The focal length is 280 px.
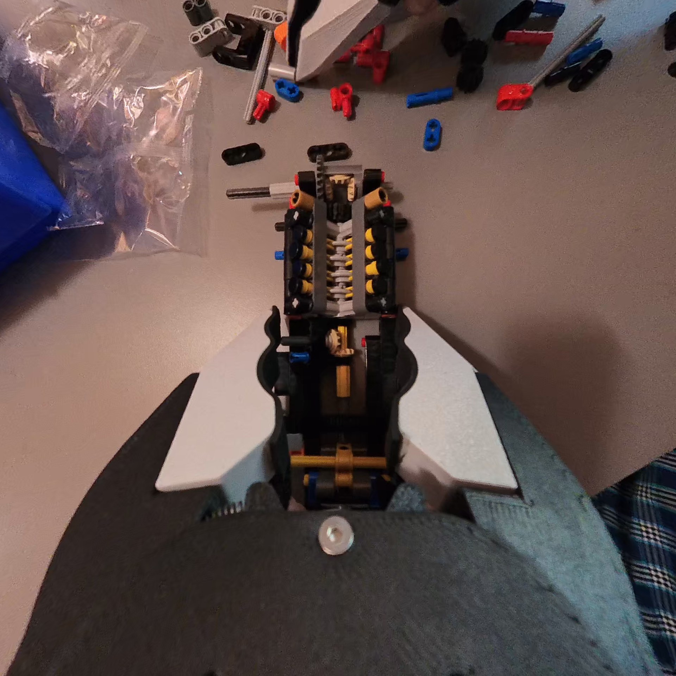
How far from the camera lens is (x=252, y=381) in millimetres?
87

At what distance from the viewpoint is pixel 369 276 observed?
0.431 ft

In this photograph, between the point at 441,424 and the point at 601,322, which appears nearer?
the point at 441,424

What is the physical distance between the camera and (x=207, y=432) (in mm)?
72

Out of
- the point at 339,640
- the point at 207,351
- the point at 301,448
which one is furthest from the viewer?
the point at 207,351

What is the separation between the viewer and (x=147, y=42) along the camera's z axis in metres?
0.179

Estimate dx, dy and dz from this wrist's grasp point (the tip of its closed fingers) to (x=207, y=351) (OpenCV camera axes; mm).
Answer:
(-76, 23, 12)

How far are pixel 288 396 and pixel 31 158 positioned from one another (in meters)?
0.214

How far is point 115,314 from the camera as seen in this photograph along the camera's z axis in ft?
0.560

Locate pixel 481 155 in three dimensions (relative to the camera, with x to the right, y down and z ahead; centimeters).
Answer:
(7.8, -9.9, 15.5)

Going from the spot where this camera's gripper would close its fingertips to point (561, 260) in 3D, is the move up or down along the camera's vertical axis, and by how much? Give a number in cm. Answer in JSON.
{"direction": "up", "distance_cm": 2.5}

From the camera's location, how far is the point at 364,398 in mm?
152

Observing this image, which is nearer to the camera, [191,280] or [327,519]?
[327,519]

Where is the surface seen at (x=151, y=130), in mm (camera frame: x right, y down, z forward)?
(-110, -123, 168)

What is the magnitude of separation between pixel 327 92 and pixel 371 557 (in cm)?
21.6

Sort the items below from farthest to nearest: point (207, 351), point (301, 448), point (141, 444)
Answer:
point (207, 351), point (301, 448), point (141, 444)

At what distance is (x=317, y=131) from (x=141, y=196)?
4.28 inches

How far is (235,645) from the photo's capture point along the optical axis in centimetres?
3.8

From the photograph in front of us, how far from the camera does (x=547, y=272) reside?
0.148 metres

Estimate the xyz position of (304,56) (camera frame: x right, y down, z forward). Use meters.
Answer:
(-0.018, -0.147, 0.148)

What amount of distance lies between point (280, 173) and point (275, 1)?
10.8 cm

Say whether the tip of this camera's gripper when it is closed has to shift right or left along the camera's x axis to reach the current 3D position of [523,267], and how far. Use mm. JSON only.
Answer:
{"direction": "right", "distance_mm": 98}

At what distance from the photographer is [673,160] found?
0.145 metres

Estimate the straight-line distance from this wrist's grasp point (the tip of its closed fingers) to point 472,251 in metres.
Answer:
0.079

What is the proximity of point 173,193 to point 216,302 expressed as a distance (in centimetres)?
6.5

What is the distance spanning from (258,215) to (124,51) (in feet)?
0.457

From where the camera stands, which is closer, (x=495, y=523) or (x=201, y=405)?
(x=495, y=523)
